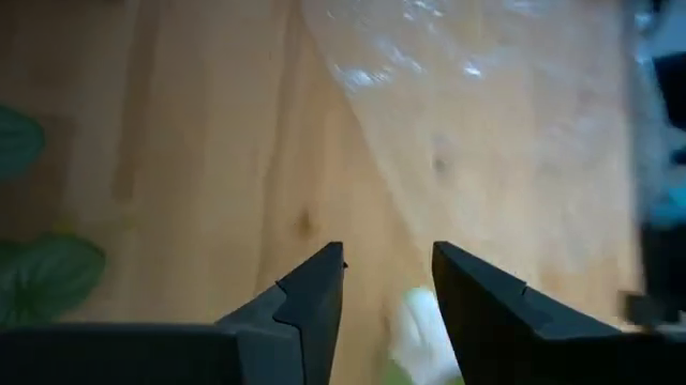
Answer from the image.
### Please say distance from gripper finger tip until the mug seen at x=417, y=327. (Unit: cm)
17.7 centimetres

